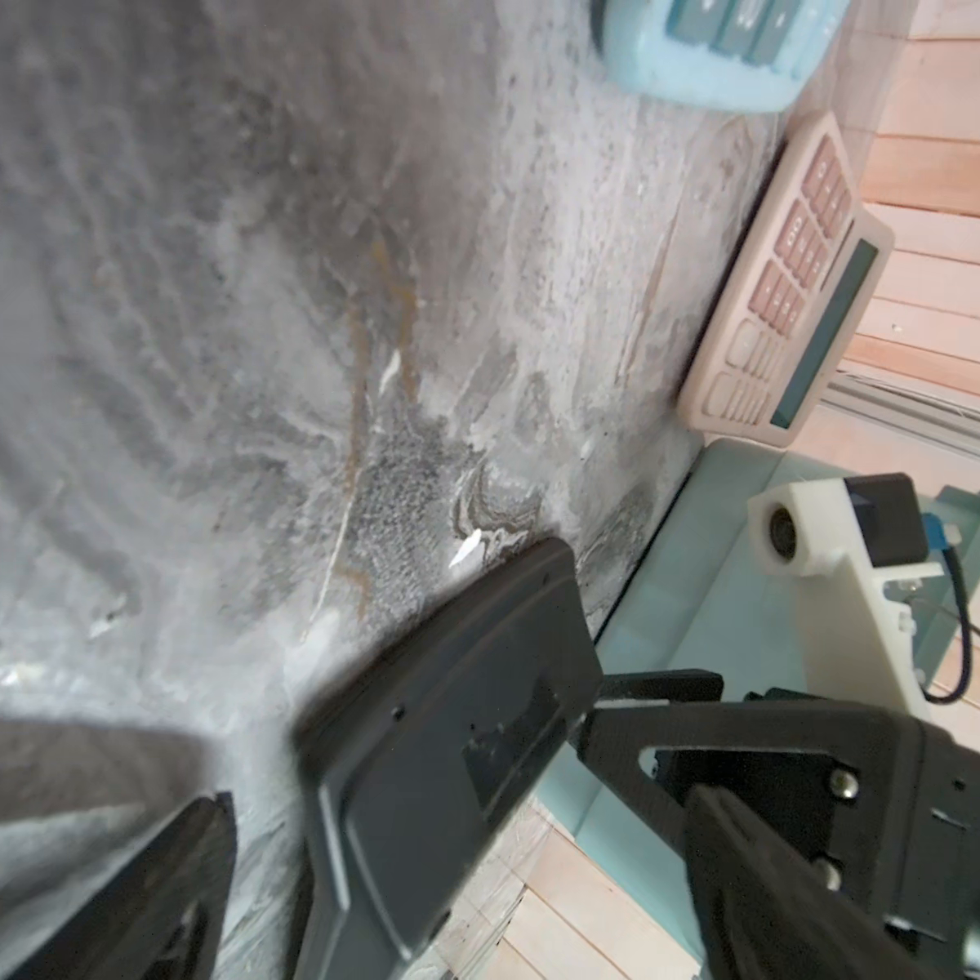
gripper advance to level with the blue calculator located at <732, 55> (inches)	2.9
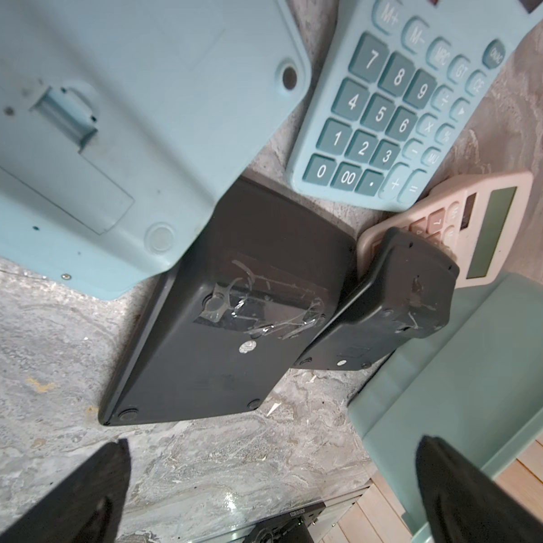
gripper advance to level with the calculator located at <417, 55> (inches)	4.7
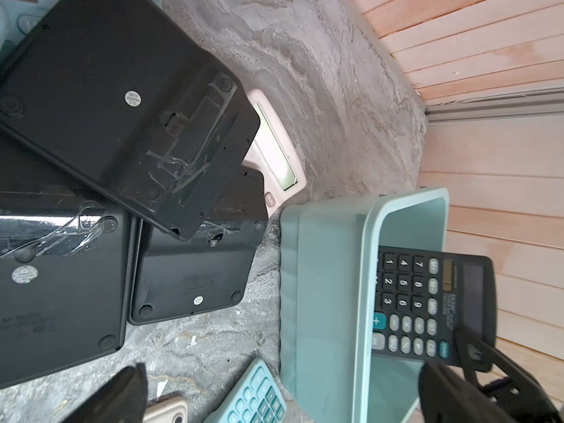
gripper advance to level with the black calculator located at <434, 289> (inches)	7.6
